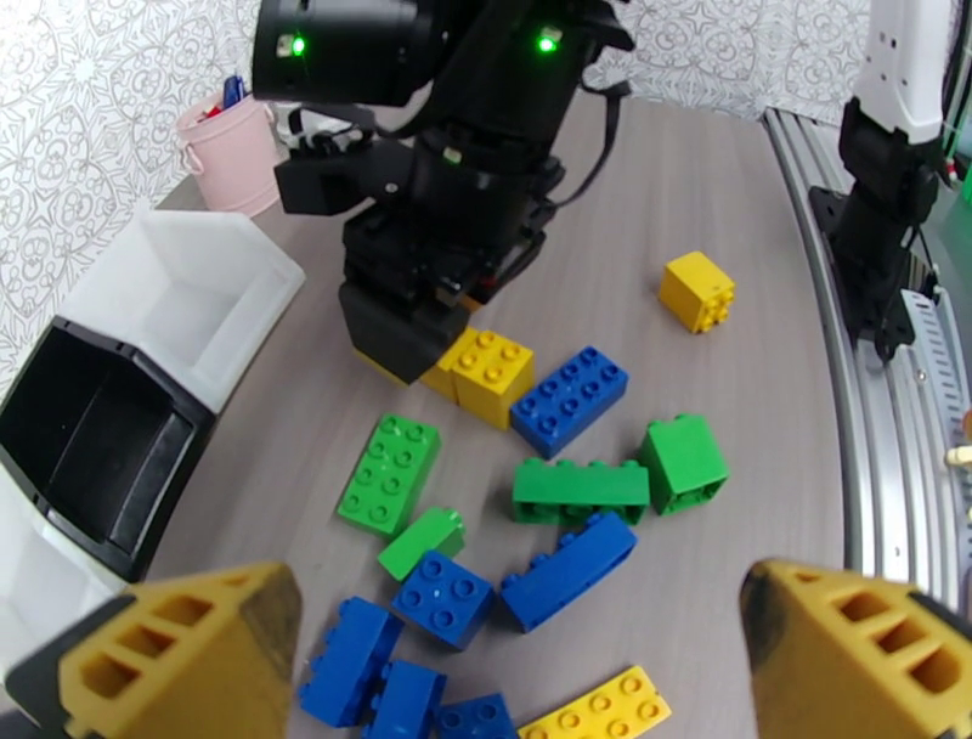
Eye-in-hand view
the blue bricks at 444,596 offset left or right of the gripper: left 1.2in
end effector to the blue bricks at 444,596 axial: 2.7in
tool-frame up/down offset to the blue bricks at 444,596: down 3.7in
